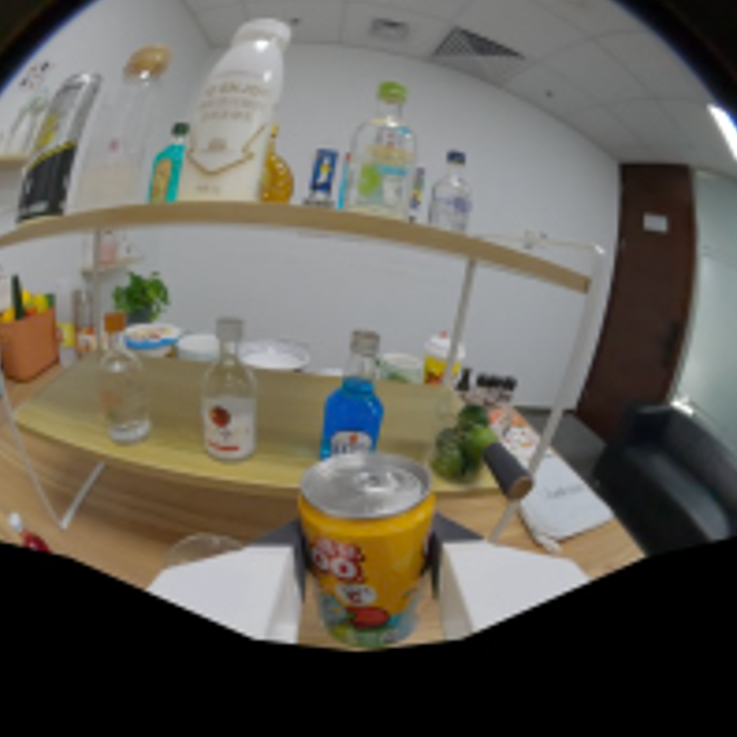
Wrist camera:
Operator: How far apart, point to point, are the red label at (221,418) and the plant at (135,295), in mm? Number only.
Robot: 1345
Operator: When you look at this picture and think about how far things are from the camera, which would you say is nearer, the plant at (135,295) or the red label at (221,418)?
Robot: red label
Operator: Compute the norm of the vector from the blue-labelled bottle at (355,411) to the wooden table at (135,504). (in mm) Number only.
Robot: 327
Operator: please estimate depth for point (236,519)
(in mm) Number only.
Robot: 335
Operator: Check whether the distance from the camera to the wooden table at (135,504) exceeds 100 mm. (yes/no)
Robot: Yes
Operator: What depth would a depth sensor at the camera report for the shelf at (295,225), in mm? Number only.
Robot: 143
